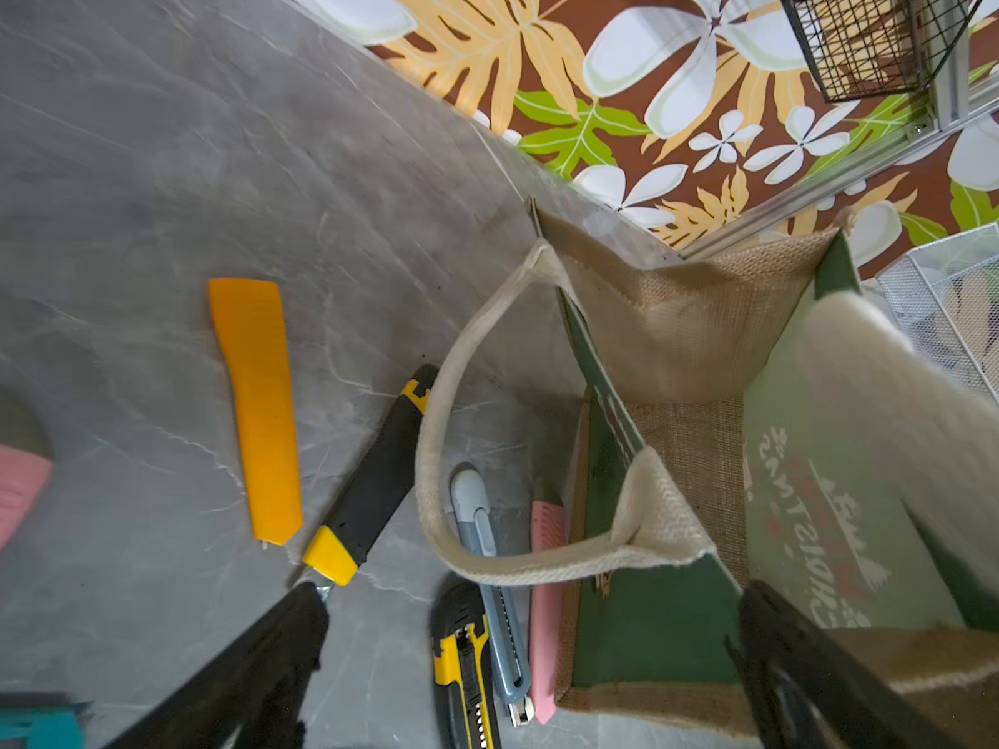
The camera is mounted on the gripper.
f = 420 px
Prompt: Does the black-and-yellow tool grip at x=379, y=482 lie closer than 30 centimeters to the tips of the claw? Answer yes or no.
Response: yes

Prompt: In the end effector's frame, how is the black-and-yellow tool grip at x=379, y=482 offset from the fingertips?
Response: left: 9.3 centimeters, down: 8.8 centimeters and forward: 14.1 centimeters

